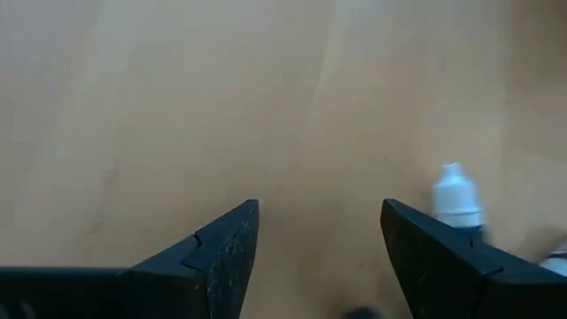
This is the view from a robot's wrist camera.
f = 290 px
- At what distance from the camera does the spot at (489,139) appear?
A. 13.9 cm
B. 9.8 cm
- A
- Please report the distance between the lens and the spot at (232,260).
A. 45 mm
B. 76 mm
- B
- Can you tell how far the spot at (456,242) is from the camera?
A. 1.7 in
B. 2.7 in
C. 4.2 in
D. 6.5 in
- B
